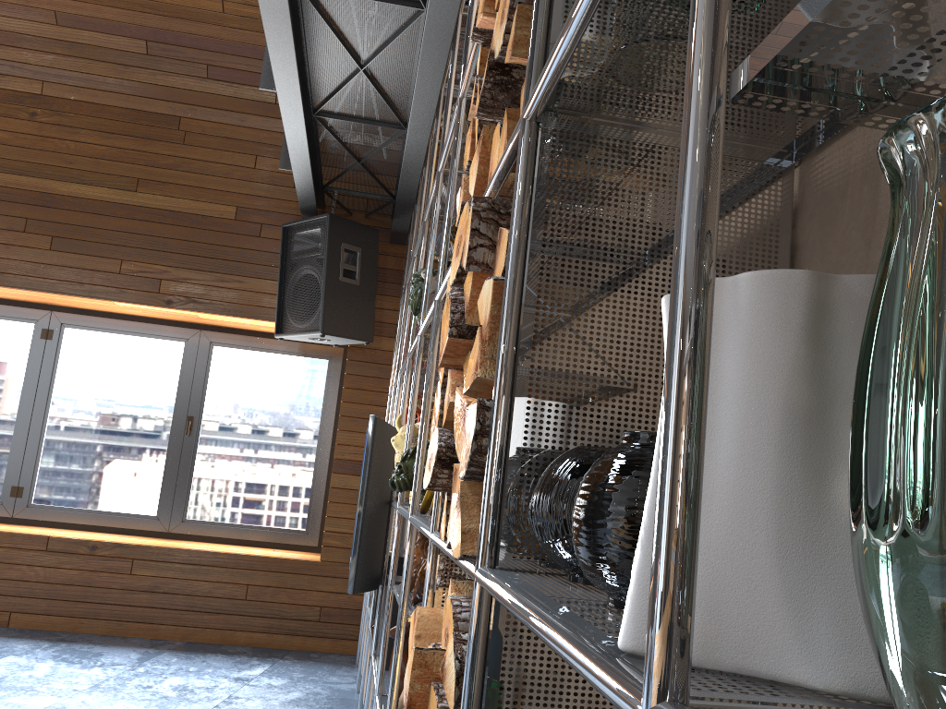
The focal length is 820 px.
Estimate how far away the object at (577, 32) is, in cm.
113.2
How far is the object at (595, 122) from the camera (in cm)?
122.9
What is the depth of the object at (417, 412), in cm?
452.7
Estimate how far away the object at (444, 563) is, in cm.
246.0
